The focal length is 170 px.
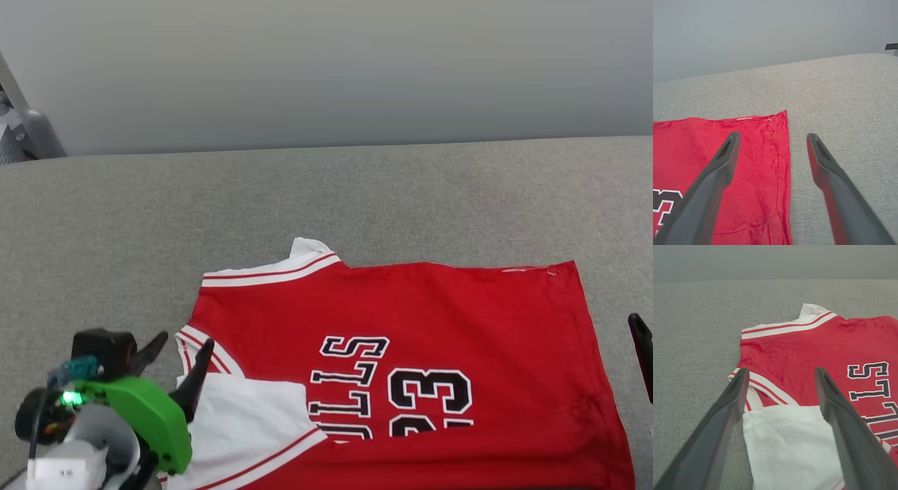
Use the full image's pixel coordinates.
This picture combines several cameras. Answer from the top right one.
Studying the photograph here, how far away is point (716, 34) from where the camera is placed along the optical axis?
57.5cm

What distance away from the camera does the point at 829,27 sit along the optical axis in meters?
0.54

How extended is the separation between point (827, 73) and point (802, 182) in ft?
0.85

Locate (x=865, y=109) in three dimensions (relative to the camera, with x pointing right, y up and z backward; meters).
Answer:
(0.151, 0.021, -0.286)

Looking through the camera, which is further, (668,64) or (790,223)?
(668,64)

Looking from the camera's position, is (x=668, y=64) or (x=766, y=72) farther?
(x=668, y=64)

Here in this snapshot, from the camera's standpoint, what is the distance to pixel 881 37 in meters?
0.55

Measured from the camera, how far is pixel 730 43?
23.41 inches

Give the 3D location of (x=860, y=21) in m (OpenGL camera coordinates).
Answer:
(0.263, 0.313, -0.517)

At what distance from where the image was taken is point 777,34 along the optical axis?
564 millimetres

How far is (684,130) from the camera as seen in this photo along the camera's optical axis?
0.953 feet

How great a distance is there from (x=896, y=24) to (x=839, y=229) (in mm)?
667

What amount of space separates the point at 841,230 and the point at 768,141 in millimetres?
198

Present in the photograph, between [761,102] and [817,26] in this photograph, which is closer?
[761,102]

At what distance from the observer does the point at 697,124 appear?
0.29 metres

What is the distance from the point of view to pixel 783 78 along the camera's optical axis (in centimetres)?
38.2

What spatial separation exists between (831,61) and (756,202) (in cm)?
36.8
